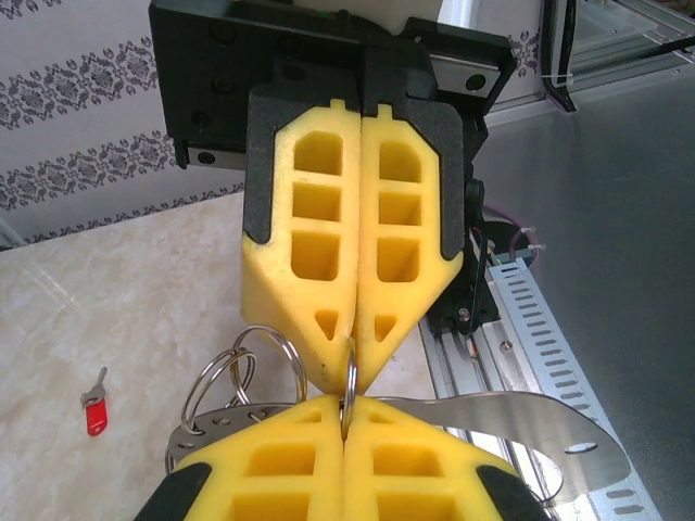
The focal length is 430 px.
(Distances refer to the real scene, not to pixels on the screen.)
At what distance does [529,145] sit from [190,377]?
540 mm

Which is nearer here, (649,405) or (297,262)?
(297,262)

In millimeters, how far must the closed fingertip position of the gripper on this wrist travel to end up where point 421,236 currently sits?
45

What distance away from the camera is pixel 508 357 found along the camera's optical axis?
39.7 centimetres

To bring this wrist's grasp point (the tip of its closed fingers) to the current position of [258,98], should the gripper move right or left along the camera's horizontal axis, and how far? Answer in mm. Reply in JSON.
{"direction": "left", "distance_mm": 19}

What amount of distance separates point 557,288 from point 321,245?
1.345 ft

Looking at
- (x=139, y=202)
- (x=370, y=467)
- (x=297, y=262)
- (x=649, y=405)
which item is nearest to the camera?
(x=370, y=467)

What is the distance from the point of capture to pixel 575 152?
0.571 meters

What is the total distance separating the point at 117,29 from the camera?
0.587 metres

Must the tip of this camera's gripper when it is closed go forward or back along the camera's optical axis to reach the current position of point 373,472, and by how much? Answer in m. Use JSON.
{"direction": "back", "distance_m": 0.030}

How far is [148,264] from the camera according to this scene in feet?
2.062

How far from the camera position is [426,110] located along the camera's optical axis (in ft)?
0.354

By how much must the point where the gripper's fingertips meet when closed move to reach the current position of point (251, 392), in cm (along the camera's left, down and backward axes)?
(9.2, 9.8, -34.5)

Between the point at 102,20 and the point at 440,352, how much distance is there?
61.7 cm

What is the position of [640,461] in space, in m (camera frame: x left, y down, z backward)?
(-0.224, 0.148, -0.316)

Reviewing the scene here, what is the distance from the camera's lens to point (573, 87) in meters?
0.675

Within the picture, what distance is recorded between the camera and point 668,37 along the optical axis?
71.4cm

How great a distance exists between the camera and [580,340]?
391 millimetres

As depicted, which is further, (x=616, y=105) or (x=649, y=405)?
(x=616, y=105)

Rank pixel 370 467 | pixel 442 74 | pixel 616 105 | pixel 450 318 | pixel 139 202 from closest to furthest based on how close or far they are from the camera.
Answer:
pixel 370 467 → pixel 442 74 → pixel 450 318 → pixel 616 105 → pixel 139 202

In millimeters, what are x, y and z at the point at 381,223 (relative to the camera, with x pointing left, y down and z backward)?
(-10, -10, -105)

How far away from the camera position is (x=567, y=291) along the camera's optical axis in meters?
0.430

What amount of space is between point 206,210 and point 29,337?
0.303 metres

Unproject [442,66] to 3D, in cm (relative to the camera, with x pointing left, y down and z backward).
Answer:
(-3.1, -6.0, -12.9)

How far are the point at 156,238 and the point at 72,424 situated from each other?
300 millimetres

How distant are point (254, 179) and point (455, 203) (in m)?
0.048

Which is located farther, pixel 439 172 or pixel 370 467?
pixel 439 172
